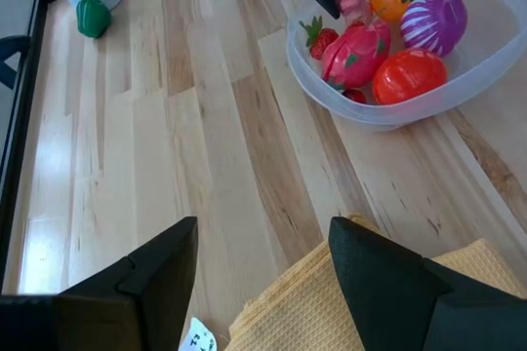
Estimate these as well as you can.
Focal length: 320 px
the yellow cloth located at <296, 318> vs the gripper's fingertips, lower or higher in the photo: lower
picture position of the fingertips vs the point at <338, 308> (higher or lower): higher
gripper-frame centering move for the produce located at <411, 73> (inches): right 5; up 2
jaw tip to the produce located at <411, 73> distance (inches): 9
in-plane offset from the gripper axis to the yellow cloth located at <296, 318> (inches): right 1; down 4
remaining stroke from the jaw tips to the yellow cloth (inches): 3
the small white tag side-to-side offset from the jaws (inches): left 2
